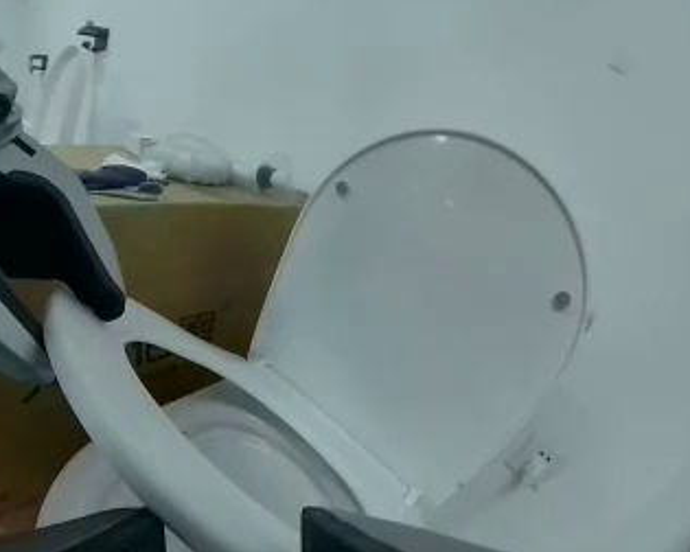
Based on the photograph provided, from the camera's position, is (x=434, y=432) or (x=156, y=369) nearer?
(x=434, y=432)

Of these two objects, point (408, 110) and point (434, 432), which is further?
point (408, 110)

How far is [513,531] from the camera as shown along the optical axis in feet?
1.831

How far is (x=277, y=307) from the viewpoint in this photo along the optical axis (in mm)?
486

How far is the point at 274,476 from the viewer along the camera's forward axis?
448mm

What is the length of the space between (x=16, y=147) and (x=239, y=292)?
46.9 cm

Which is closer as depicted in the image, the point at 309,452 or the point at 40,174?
the point at 40,174

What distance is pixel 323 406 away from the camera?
45.1 centimetres

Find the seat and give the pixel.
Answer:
(182, 456)

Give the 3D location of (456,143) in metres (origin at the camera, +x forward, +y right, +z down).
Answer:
(0.380, 0.125, -0.145)

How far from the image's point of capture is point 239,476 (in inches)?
17.30

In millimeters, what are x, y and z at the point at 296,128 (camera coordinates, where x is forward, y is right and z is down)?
(738, -92, -329)

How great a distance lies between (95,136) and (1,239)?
1.583 m

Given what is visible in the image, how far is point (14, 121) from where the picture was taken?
4.41 inches

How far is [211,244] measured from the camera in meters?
0.474

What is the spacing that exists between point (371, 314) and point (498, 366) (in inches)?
6.14

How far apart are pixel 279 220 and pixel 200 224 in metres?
0.166

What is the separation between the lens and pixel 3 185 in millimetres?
111
